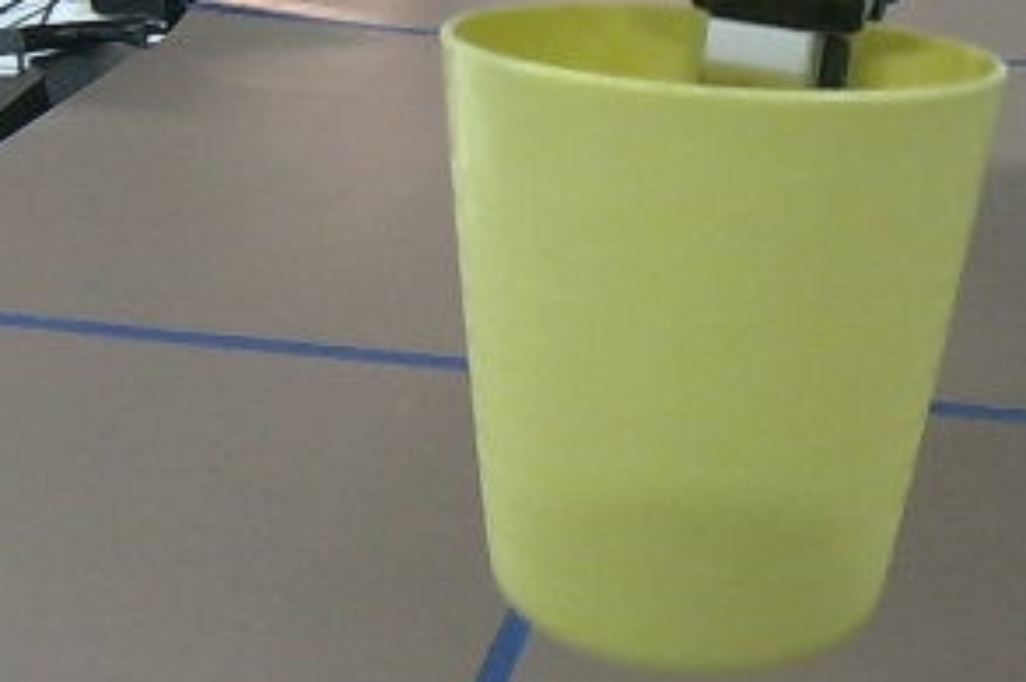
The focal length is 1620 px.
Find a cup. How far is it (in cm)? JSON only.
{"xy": [709, 267], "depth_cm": 21.6}
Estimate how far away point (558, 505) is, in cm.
23.8
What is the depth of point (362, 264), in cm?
74.8
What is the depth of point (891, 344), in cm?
23.2
